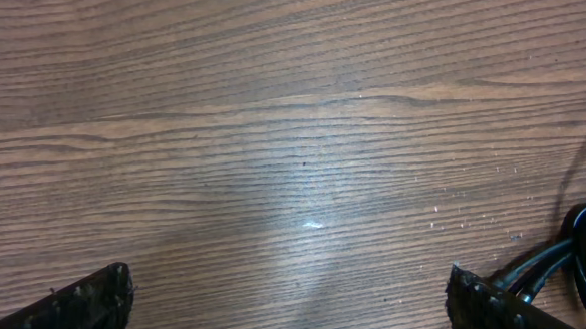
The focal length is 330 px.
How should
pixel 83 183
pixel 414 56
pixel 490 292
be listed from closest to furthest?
pixel 490 292, pixel 83 183, pixel 414 56

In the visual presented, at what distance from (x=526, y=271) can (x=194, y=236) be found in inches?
8.12

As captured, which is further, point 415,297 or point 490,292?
point 415,297

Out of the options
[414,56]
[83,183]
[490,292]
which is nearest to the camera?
[490,292]

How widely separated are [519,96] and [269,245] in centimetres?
20.3

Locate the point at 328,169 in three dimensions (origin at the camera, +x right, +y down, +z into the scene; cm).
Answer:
(2.2, 0.3, 20.5)

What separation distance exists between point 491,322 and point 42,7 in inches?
11.02

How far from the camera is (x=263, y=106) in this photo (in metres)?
0.209

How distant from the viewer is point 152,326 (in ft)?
0.582

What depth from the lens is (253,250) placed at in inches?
7.51

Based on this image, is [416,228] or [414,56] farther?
[414,56]

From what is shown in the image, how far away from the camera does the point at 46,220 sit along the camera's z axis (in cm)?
18.3

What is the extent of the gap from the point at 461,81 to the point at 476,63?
0.77 inches

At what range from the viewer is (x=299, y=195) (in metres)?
0.200

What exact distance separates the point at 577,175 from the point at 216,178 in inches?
9.62

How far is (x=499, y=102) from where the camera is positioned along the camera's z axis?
22.7 cm

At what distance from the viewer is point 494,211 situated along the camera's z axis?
210 millimetres

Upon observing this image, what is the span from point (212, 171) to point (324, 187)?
6.9 cm

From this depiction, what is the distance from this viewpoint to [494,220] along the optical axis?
20.9 cm

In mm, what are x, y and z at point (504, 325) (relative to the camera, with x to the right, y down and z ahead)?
(47, 35, 70)

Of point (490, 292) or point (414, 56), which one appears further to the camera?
point (414, 56)

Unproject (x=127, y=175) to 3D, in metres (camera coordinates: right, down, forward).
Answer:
(-0.097, 0.006, 0.192)

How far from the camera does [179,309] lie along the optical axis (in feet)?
0.592
